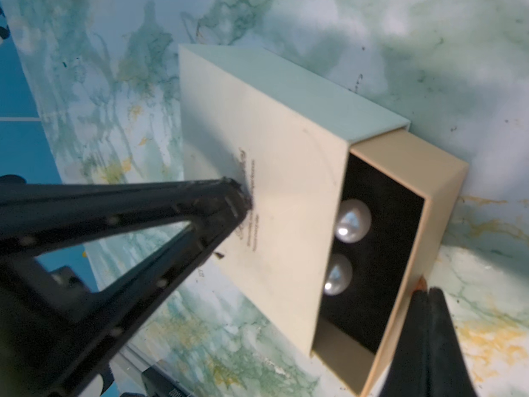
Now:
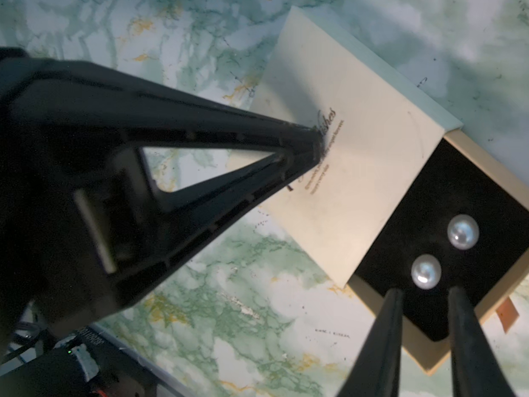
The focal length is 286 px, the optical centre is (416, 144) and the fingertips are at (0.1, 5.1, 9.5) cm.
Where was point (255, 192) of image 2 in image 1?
[165, 275]
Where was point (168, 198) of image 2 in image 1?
[88, 302]
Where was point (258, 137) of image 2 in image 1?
[140, 214]
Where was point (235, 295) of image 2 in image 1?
[266, 355]
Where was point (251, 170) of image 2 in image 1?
[167, 247]
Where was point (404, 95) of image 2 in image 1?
[297, 111]
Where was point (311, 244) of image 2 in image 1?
[269, 309]
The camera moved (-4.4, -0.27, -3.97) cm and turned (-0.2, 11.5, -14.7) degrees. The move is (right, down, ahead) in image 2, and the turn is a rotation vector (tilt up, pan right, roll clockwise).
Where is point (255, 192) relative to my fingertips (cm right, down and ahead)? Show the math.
Same point in image 1: (165, 275)
Lens distortion: small
With the camera's turn undone = (165, 275) rotated by (0.2, -11.5, 14.7) degrees = (5, 213)
Parallax in x = 5 - 255 = -250 px
Pixels from centre = 5 - 416 = -411 px
Depth = (focal length * move right - pixels from centre * move ahead) / parallax = (286 * (-4.4) - (-411) * (-3.97)) / (-250) = (-1258.4 - 1631.67) / (-250) = -2890.07 / (-250) = 11.6 cm
Right of the camera = (x - centre x) * depth / focal length = (255 - 416) * 11.6 / 286 = -6.5 cm
Down from the camera = (y - centre y) * depth / focal length = (192 - 144) * 11.6 / 286 = 1.9 cm
Offset = (right, down, depth) - fingertips = (-6.5, 1.9, 11.6) - (0.1, 5.1, 9.5) = (-6.6, -3.2, 2.1) cm
Between the fingers? no
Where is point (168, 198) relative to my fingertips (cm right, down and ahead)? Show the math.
Same point in image 1: (88, 302)
Lens distortion: small
With the camera's turn undone = (88, 302) rotated by (0.2, -11.5, 14.7) degrees = (-133, 228)
Parallax in x = -133 - 168 = -301 px
Pixels from centre = -133 - 416 = -549 px
Depth = (focal length * move right - pixels from centre * move ahead) / parallax = (286 * (-4.4) - (-549) * (-3.97)) / (-301) = (-1258.4 - 2179.53) / (-301) = -3437.93 / (-301) = 11.4 cm
Right of the camera ~ -10.0 cm
Down from the camera ~ 2.0 cm
Offset = (right, down, depth) - fingertips = (-10.0, 2.0, 11.4) - (0.1, 5.1, 9.5) = (-10.1, -3.1, 1.9) cm
Between the fingers? no
